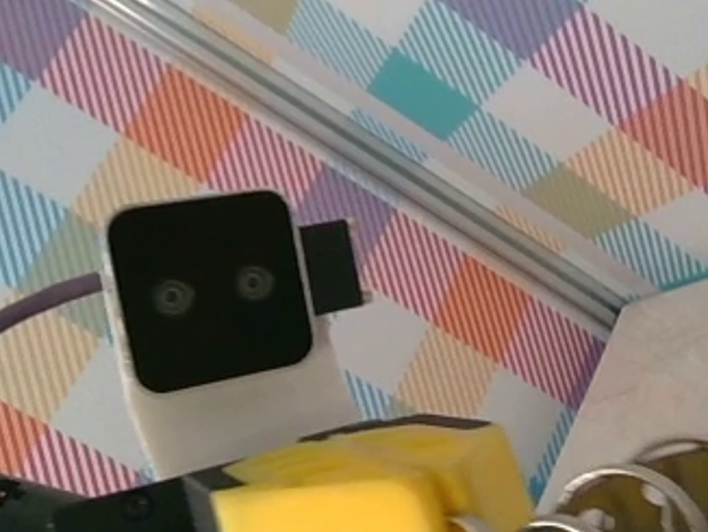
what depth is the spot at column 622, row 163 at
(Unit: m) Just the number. 0.699
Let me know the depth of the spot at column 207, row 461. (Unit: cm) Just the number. 19.4
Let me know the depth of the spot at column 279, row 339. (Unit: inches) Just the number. 7.7
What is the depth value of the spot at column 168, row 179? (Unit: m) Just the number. 0.841
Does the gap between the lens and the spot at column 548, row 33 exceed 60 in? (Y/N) N
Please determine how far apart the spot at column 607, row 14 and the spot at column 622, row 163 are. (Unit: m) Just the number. 0.164
